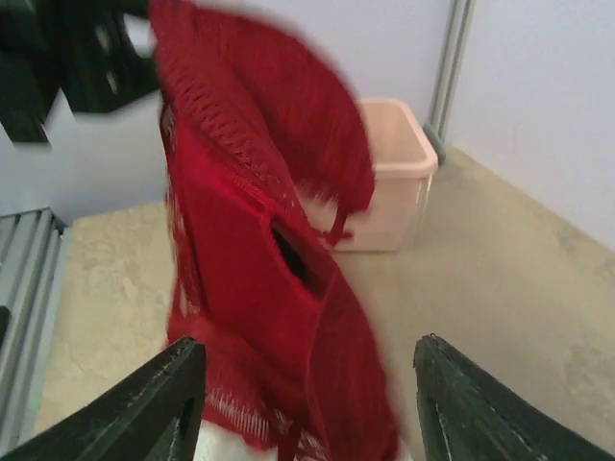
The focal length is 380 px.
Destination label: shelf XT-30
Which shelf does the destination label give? Shelf XT-30
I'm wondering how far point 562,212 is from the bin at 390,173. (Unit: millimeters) Somewhere around 345mm.
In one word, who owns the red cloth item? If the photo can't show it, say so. Unknown
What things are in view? A red cloth item, a pale pink container, dark gripper parts and a grey ridged metal-like object are in view on a tan surface by a pale wall.
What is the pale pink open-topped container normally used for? Holding or storing things
